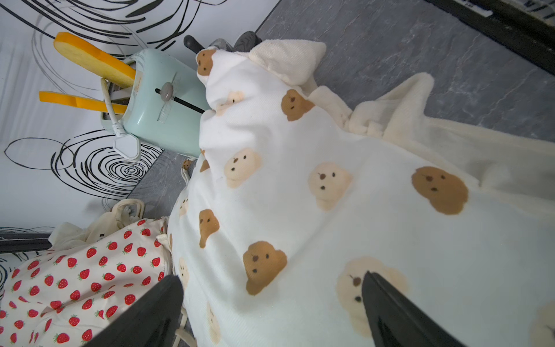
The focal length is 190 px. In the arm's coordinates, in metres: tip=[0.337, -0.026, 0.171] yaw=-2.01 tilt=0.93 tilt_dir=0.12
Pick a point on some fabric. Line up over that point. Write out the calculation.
Fabric: pixel (309, 204)
Going straight down, the gripper lands at: (313, 270)
Gap right in the image ≈ -0.006 m
Gap up in the image ≈ 0.044 m
Image right, in the arm's axes = (cos(yaw), sin(yaw)) = (cos(-2.01), sin(-2.01)) = (-0.425, -0.905)
Image up, in the arm's axes = (-sin(yaw), cos(yaw)) = (0.905, -0.425)
Move = gap right · image right + gap up · image up = -0.006 · (-0.425, -0.905) + 0.044 · (0.905, -0.425) = (0.042, -0.013) m
Target = tip + move = (0.337, -0.026) + (0.042, -0.013) = (0.379, -0.039) m
Distance to move = √(0.042² + (-0.013)²) = 0.044 m
Lined up before the move (within 0.02 m)? 0.044 ≥ 0.02, so no
